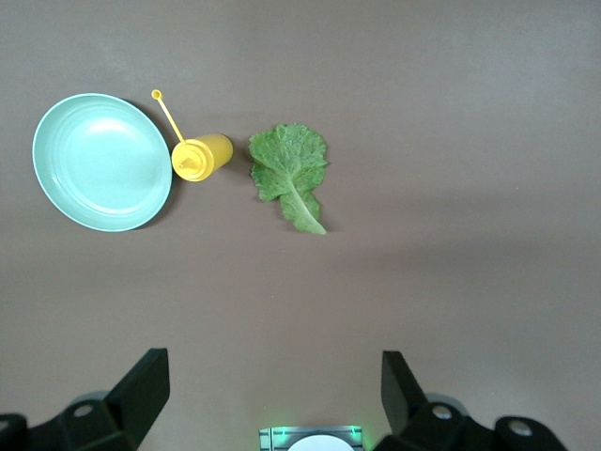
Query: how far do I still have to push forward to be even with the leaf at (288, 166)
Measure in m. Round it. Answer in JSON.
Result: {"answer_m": 0.38}
